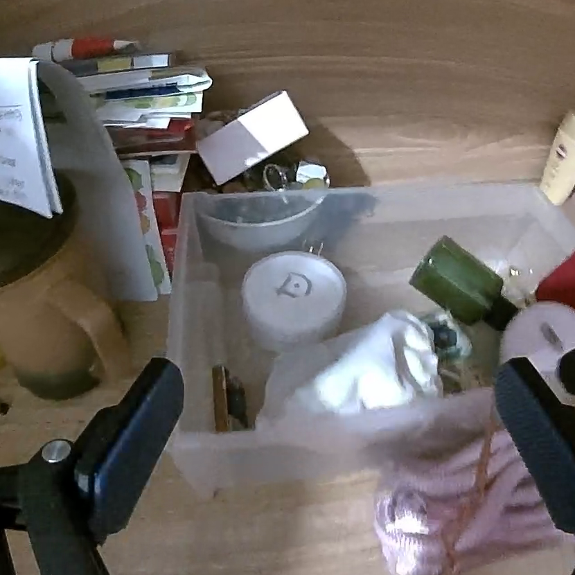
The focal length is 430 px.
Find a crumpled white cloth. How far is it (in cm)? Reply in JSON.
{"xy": [373, 375], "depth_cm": 22.6}
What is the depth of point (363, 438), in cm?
21.1
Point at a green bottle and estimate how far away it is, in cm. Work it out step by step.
Position in the image: (453, 278)
Edge pixels: (449, 312), (486, 265)
Apparent size = √((486 − 449)² + (312 − 265)²) = 60 px
True size ≈ 4.7 cm
Depth = focal length × true size / apparent size = 430 × 4.7 / 60 = 33.7 cm
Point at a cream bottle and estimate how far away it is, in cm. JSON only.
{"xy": [567, 156], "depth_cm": 39.4}
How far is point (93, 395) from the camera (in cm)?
26.0
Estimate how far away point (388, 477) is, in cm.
23.8
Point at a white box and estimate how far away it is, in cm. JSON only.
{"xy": [253, 136], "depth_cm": 30.9}
